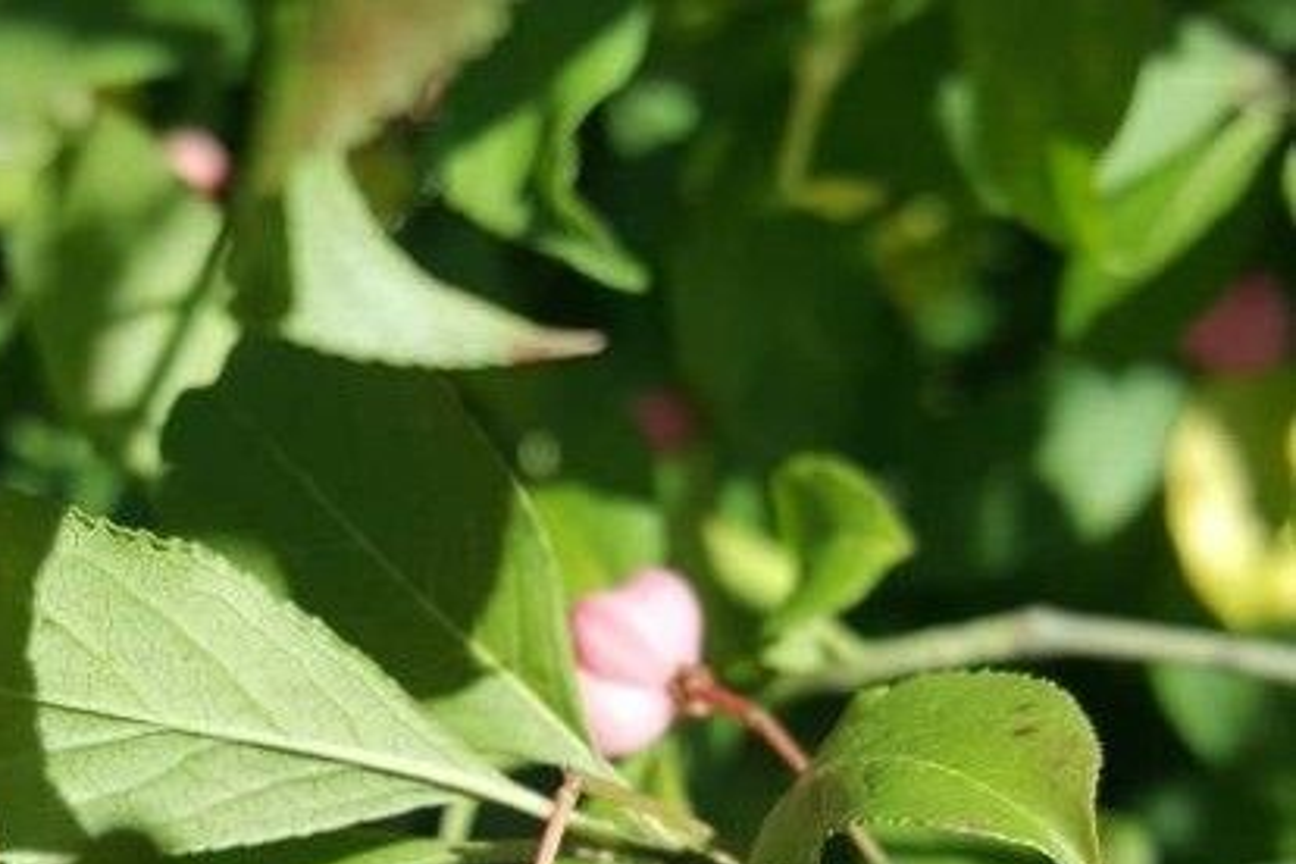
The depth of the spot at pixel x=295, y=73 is 6 inches.
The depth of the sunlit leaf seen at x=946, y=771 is 8 inches.
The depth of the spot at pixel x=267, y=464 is 9 inches.
